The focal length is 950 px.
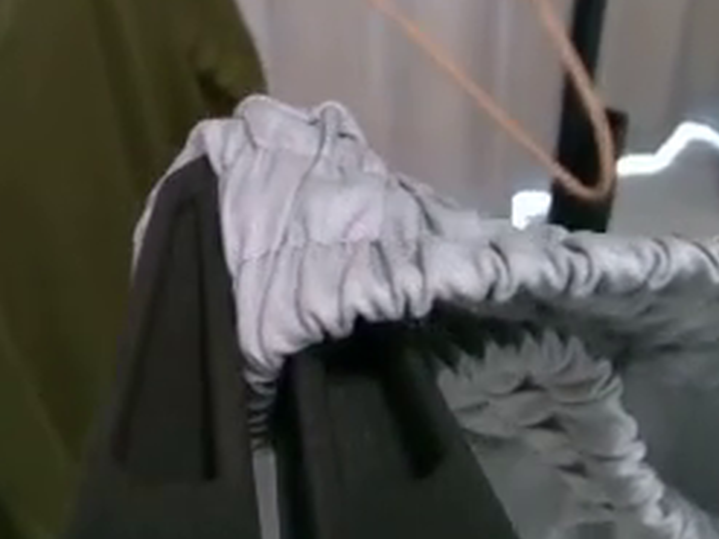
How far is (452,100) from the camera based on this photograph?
150.1 cm

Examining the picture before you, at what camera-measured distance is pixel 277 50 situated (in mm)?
1246

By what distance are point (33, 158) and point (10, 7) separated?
0.066 meters

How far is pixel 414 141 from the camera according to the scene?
1499 millimetres

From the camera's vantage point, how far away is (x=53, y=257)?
415 mm

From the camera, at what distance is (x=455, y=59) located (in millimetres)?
1444

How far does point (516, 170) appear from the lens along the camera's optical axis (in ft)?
5.503

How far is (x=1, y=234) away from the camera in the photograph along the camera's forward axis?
375 mm

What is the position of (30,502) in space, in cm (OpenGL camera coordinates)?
(-14.7, -10.5, -40.9)

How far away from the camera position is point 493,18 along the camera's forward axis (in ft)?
4.733

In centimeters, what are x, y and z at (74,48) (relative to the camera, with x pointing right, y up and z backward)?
(-13.6, 10.6, -43.2)

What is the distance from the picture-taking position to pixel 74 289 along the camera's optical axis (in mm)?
433

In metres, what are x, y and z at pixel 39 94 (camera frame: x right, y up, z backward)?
(-0.143, 0.078, -0.403)
